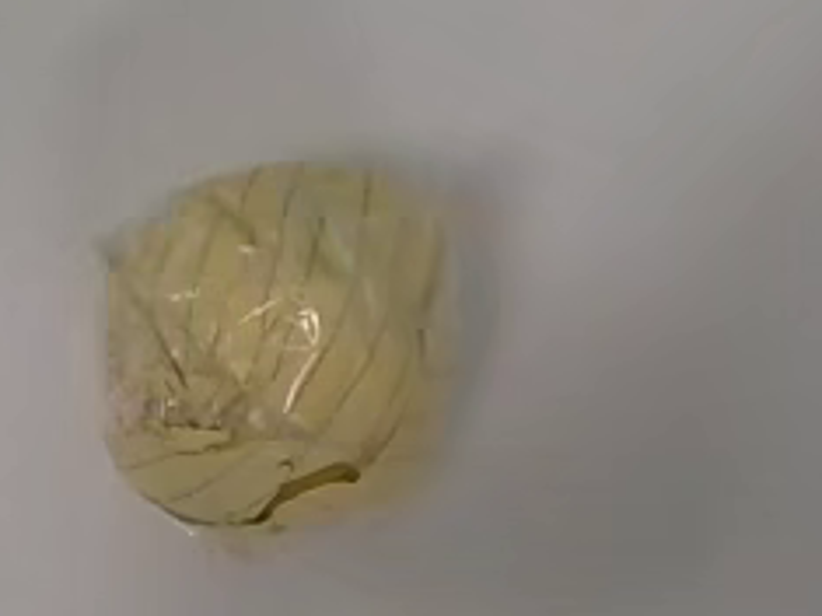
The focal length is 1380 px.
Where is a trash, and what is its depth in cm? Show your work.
Pixel: (278, 344)
Edge pixels: (285, 166), (285, 530)
Span in pixels = 530 - 166 = 364 px
Actual span: about 6.3 cm
Distance = focal length * actual span / span in pixels = 1380 * 6.3 / 364 = 23.9 cm
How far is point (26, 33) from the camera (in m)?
0.281
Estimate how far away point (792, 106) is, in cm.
29.6
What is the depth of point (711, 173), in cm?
29.3
